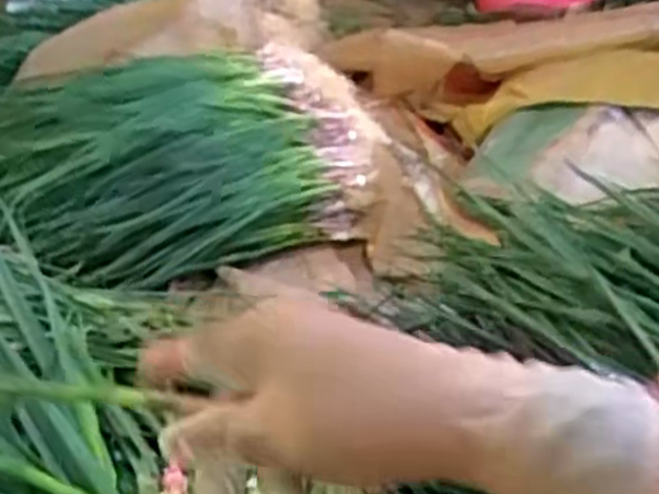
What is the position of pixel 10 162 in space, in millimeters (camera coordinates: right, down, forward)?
(-394, -104, 1109)

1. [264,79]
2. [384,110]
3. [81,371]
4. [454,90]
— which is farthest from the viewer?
[454,90]

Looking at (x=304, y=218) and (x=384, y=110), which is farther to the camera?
(x=384, y=110)

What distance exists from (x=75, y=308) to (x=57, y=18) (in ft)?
3.17

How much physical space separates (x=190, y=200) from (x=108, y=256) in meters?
0.12

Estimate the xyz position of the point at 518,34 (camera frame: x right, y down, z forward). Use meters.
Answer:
(0.310, -0.346, 1.447)

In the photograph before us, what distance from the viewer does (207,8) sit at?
4.322 ft

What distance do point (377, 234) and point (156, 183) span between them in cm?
29.9

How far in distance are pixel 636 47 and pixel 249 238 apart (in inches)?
29.45

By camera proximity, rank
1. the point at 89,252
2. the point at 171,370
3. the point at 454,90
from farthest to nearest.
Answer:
the point at 454,90
the point at 89,252
the point at 171,370

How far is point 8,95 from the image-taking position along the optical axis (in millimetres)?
1152

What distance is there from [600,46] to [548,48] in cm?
9.8

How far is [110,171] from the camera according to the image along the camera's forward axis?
1084 mm

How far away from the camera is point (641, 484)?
0.30m

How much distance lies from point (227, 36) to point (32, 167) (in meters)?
0.42

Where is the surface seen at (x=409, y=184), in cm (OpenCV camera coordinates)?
(11.1, -8.6, 121.3)

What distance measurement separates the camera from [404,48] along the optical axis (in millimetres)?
1408

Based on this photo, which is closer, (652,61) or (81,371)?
(81,371)

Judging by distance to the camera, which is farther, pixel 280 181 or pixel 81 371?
pixel 280 181

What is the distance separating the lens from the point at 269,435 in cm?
31.2

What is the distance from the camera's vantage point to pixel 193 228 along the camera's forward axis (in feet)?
3.66

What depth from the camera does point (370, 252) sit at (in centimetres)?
119.4

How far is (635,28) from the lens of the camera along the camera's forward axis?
4.873 feet
